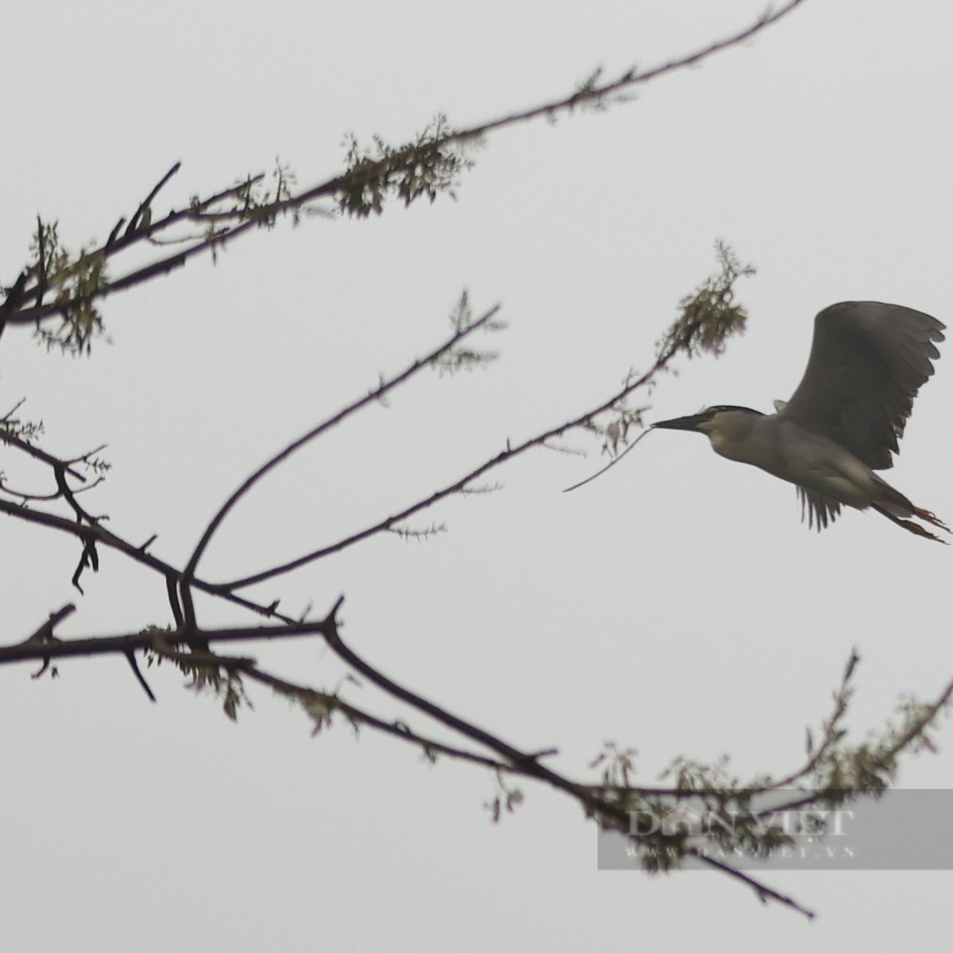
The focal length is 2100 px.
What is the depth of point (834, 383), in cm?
378.5
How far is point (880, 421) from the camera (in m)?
3.79
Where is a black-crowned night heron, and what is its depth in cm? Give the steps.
Pixel: (839, 414)
Edges: (780, 477), (928, 315)
Size in pixels = √((928 − 780)² + (477 − 315)²) = 219 px
Actual size ≈ 39.0 cm
Distance = focal length × actual size ÷ size in pixels = 2100 × 39.0 ÷ 219 = 374.0 cm
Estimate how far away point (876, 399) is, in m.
3.78
